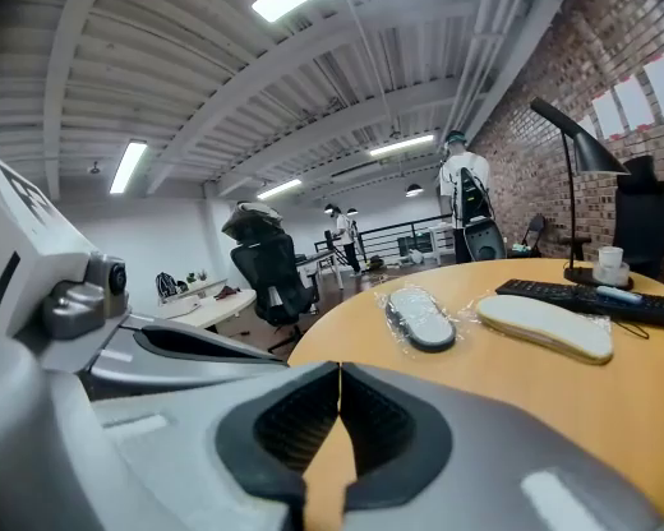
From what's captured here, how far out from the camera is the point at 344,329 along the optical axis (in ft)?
1.56

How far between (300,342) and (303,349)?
0.03m

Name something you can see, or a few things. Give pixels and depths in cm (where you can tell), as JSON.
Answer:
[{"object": "grey slipper", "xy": [422, 321], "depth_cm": 36.5}, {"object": "cream slipper", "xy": [543, 326]}]

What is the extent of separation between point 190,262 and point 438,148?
6.30 metres

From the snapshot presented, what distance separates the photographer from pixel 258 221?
1.28 meters

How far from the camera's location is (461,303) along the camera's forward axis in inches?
17.18

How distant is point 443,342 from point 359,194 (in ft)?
17.49

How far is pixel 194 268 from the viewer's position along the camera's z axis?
141.49 inches

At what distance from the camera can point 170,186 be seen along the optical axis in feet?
10.38

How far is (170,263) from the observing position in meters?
3.12

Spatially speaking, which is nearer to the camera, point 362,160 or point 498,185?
point 498,185

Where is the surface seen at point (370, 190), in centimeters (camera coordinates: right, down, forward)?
(105.4, -205.3, 503.4)

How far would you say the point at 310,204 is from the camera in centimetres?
551.1

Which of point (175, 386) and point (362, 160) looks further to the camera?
point (362, 160)

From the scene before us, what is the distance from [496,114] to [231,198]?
5449 mm

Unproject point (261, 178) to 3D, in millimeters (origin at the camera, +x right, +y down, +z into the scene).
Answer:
(-1644, -2016, 4126)

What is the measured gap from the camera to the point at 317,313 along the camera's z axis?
2.65 m
